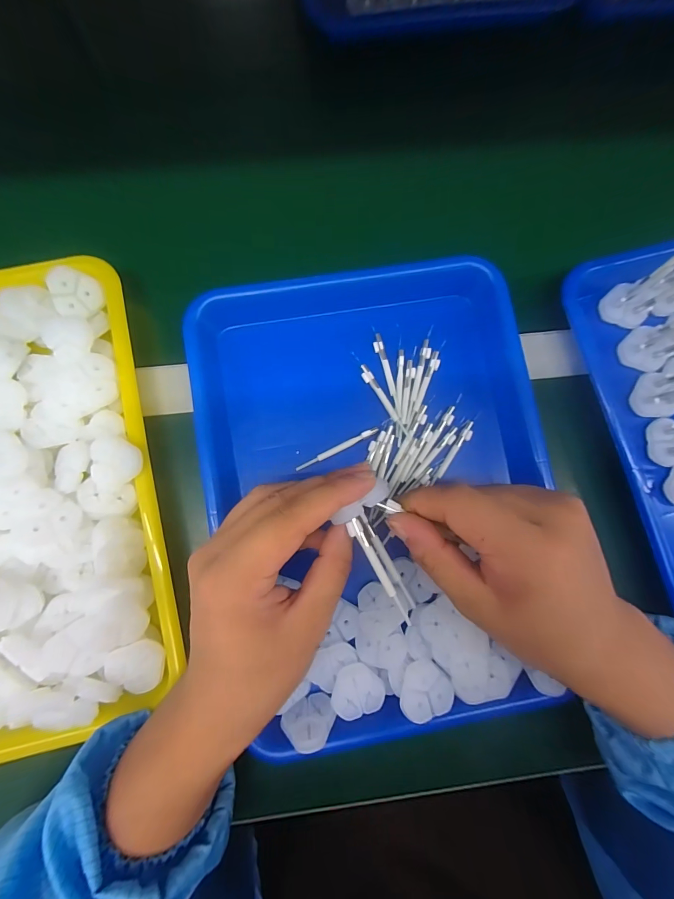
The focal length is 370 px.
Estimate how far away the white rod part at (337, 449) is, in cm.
28.8
